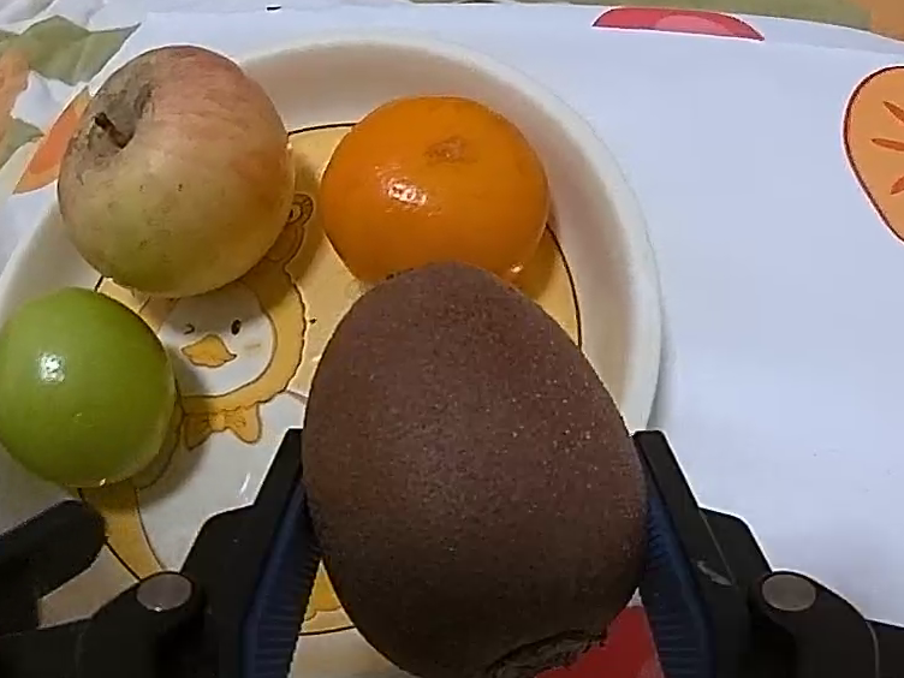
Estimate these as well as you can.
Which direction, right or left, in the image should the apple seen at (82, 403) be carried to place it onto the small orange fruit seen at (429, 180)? right
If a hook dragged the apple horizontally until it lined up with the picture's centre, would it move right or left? right
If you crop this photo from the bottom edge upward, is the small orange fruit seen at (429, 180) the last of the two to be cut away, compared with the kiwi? yes
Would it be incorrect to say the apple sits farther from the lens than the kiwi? no
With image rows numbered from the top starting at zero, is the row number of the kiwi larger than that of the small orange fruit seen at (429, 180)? yes
